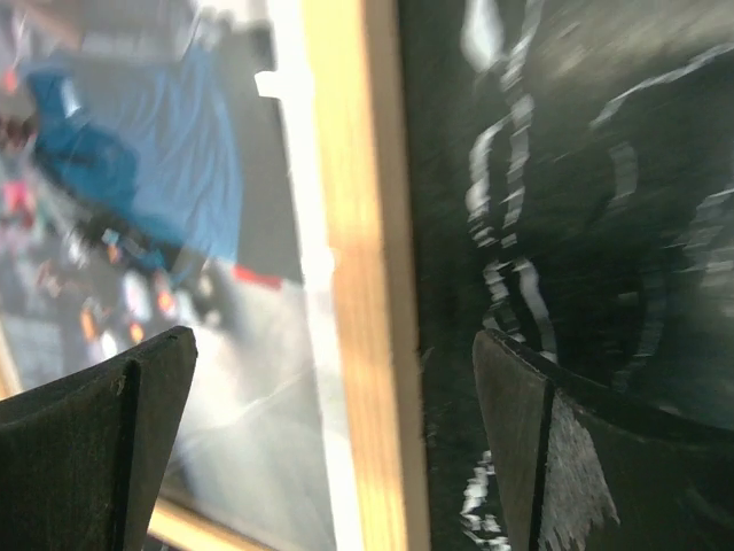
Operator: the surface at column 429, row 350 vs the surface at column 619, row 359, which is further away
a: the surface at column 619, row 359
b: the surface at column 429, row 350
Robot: b
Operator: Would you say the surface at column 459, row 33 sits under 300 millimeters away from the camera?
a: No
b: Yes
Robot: b
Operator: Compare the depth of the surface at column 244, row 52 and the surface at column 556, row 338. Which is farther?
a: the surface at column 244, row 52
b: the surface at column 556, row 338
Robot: a
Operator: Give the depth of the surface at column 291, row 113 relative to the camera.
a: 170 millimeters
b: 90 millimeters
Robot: a
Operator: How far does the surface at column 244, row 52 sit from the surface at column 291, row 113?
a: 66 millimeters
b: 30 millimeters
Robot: b
